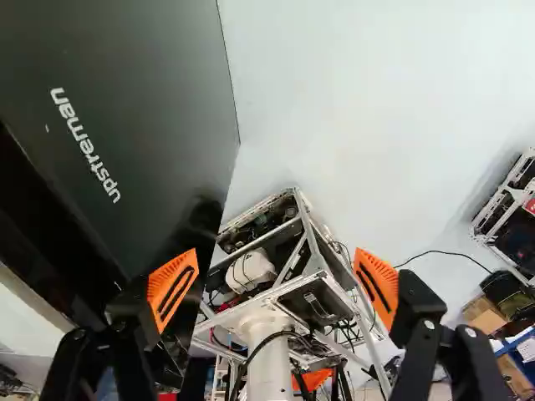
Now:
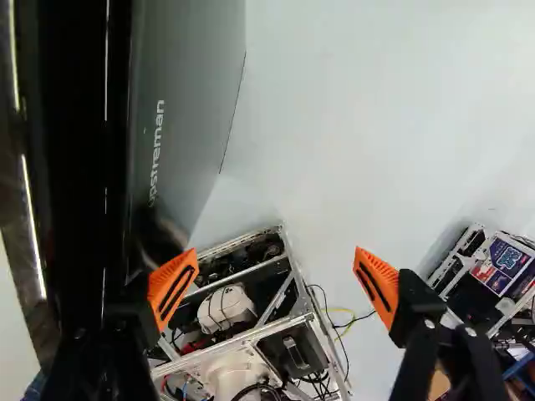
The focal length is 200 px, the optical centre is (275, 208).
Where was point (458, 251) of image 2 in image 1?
[509, 184]
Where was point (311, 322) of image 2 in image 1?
[324, 278]
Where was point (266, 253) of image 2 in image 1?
[284, 216]
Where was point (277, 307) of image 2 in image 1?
[292, 267]
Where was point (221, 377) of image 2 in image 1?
[251, 329]
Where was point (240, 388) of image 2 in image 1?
[265, 337]
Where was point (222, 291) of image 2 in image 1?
[243, 257]
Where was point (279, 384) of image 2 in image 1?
[306, 332]
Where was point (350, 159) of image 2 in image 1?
[363, 97]
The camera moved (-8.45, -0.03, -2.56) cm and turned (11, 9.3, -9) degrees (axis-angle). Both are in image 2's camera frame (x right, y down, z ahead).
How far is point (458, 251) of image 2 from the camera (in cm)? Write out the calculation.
In image 1: (509, 184)
Lens distortion: too large to triangulate
Estimated depth ≈ 121.7 cm
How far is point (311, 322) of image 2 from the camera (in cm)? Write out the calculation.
In image 1: (324, 278)
Lens distortion: small
With the camera's turn undone = (324, 278) rotated by (-11, -9.3, 9) degrees = (278, 327)
Disparity in x = 278 - 311 = -33 px
Pixels from centre = 278 - 275 = 3 px
Depth = (focal length × move right - pixels from centre × move ahead) / disparity = (200 × (-8.45) - 3 × (-2.56)) / (-33) = (-1690 - (-7.68)) / (-33) = -1682.32 / (-33) = 51.0 cm
